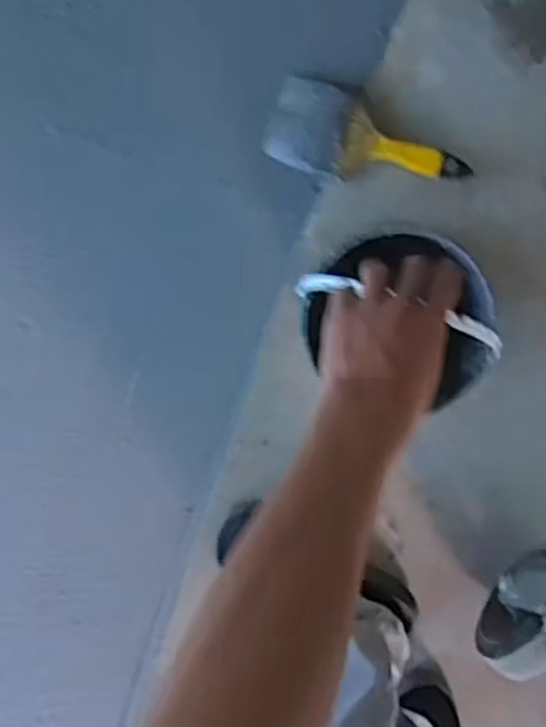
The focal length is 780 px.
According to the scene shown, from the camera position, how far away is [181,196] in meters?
0.881

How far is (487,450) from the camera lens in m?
0.876

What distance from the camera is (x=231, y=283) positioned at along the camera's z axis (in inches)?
34.74

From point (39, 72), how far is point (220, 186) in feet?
0.744

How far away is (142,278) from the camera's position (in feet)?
2.900

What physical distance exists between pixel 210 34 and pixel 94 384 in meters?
0.410

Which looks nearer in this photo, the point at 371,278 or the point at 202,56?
the point at 371,278

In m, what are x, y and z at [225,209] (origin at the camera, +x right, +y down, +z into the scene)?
(-0.053, -0.174, 0.878)

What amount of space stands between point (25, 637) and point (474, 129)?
2.461 feet

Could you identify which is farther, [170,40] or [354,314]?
[170,40]

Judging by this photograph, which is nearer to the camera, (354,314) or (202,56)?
(354,314)

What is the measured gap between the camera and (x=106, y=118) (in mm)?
872

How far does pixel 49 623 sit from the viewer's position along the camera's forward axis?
911mm

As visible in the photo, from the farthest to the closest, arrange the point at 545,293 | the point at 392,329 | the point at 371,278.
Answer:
1. the point at 545,293
2. the point at 371,278
3. the point at 392,329

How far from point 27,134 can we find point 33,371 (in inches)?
10.04

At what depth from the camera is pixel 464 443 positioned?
878 millimetres

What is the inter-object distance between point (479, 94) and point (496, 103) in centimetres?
2.1

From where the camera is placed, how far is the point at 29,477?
895 millimetres

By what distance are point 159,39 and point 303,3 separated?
0.542 ft

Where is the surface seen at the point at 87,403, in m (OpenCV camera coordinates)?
(-0.202, 0.042, 0.887)

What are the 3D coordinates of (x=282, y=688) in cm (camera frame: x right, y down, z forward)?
(0.4, 12.0, 30.0)

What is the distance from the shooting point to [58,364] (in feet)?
2.880

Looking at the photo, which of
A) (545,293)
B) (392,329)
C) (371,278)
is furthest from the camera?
(545,293)
